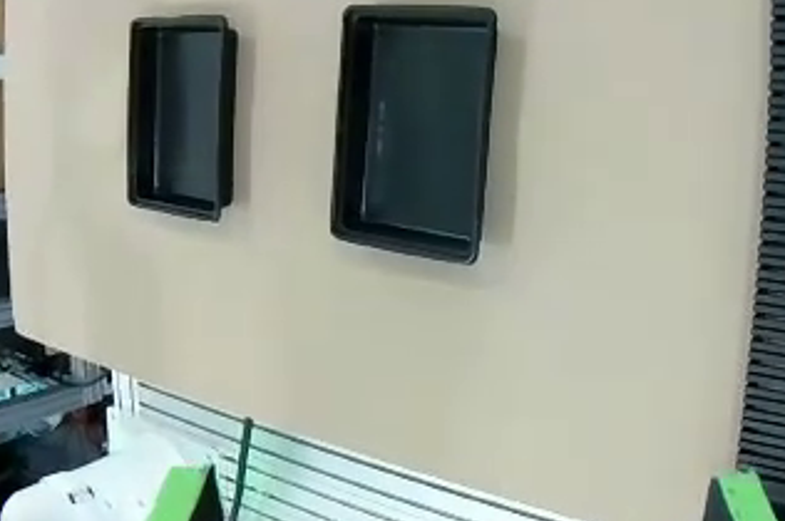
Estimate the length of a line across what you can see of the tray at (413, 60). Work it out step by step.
Actual size ≈ 19.2 cm
Opposite edges: (404, 253), (422, 5)
Apparent size = sqrt((422 - 404)^2 + (253 - 5)^2) = 249 px
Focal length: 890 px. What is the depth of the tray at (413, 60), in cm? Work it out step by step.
Distance = focal length * actual size / apparent size = 890 * 19.2 / 249 = 68.6 cm
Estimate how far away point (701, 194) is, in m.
0.58
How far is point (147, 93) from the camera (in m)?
0.85
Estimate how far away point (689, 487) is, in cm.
61.6
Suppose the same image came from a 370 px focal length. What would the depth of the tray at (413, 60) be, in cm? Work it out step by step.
Distance = focal length * actual size / apparent size = 370 * 19.2 / 249 = 28.5 cm
